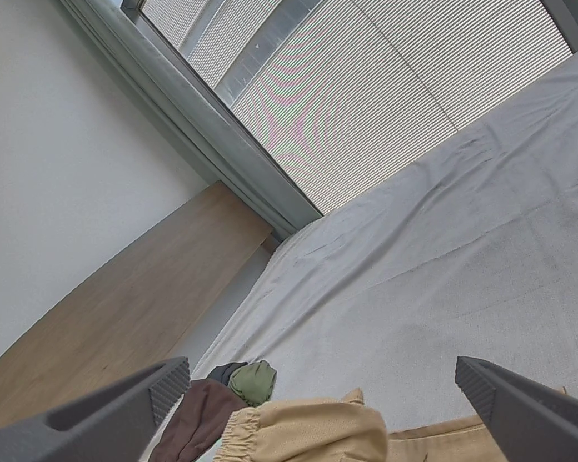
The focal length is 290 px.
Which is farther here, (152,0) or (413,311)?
(152,0)

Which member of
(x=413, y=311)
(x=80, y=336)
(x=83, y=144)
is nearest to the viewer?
(x=413, y=311)

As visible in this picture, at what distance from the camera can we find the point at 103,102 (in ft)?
4.246

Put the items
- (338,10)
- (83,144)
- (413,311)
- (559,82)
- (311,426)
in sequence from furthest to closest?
(83,144) → (338,10) → (559,82) → (413,311) → (311,426)

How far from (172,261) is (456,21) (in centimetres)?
142.1

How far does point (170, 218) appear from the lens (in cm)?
122.2

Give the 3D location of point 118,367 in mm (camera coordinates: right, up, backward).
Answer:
(-562, -443, -829)

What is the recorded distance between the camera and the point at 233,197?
1.472 metres

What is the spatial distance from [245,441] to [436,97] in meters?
1.181

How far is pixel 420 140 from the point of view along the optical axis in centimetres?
106.3

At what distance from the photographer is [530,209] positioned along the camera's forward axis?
351 millimetres

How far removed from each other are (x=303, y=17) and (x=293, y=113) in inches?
16.41

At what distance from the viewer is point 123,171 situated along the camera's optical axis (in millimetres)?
1227

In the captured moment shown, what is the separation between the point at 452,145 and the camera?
31.76 inches

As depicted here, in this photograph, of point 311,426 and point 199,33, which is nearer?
point 311,426

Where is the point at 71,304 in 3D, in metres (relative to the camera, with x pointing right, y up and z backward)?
(-0.731, -0.248, -0.840)

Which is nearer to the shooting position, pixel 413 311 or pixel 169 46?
pixel 413 311

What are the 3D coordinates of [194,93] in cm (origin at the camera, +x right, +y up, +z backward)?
(-45.7, 64.1, -125.7)

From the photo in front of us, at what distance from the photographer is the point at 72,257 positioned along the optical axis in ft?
3.083

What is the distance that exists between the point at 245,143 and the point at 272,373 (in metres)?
1.047

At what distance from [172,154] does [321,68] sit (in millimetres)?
877

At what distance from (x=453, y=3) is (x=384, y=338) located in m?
1.122

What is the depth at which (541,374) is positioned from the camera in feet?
0.626
